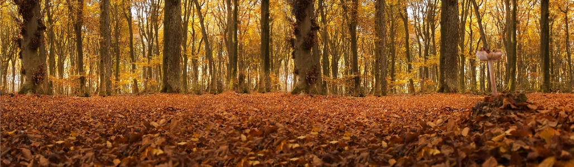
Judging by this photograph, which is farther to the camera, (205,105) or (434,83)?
(434,83)

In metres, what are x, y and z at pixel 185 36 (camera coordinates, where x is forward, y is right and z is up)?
(22.88, -6.79, 3.17)

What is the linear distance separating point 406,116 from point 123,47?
30.0m

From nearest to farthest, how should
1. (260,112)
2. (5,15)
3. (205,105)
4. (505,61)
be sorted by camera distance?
(260,112), (205,105), (5,15), (505,61)

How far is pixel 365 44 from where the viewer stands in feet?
104

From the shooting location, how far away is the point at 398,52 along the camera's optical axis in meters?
30.4

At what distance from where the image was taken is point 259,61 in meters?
32.8

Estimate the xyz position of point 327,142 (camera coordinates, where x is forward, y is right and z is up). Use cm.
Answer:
(363, 43, -62)

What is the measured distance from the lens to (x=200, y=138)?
379 centimetres

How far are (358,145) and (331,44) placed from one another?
75.3 feet

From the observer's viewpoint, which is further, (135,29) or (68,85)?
(135,29)

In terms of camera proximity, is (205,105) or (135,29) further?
(135,29)

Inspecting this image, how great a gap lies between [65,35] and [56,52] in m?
2.91

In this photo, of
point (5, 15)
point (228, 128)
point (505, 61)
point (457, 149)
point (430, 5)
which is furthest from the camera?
point (505, 61)

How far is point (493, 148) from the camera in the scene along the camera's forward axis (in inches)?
90.7

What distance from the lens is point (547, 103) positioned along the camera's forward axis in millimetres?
6941

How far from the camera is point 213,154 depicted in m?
3.10

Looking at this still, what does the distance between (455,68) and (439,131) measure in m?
10.5

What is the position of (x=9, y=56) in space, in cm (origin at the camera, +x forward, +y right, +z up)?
(2512, -2040, 197)

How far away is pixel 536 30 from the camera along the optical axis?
30.6 m

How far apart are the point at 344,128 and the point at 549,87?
1371 centimetres

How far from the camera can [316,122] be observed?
5.35 metres

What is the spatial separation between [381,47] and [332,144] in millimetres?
12516
